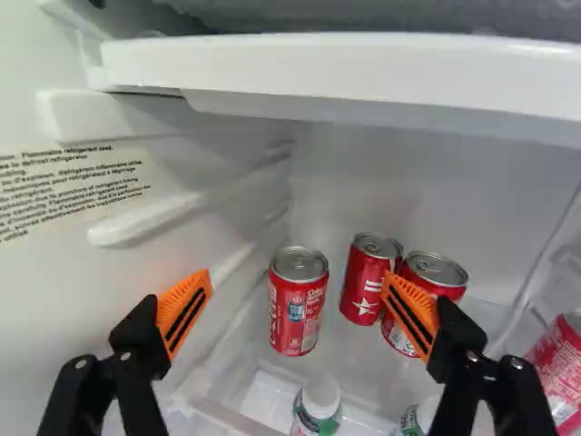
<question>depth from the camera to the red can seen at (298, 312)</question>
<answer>19.2 cm</answer>
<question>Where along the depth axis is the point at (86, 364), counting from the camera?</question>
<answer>9.7 cm</answer>
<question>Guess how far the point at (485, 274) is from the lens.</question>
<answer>33.1 cm</answer>
